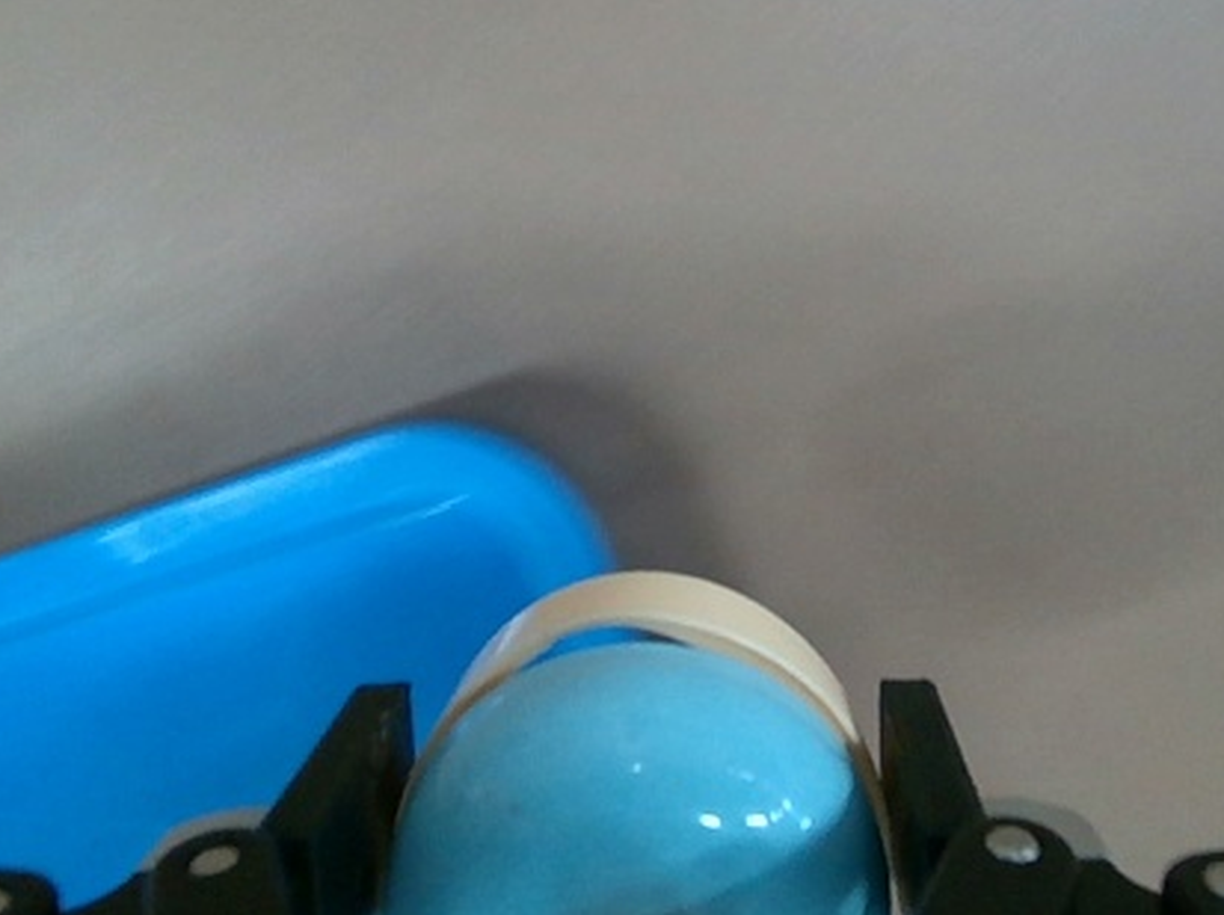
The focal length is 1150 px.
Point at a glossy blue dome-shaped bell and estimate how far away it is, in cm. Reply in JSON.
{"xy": [647, 786], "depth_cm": 11.8}
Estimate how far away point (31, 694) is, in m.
0.27
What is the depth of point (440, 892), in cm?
12.0
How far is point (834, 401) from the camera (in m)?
0.24
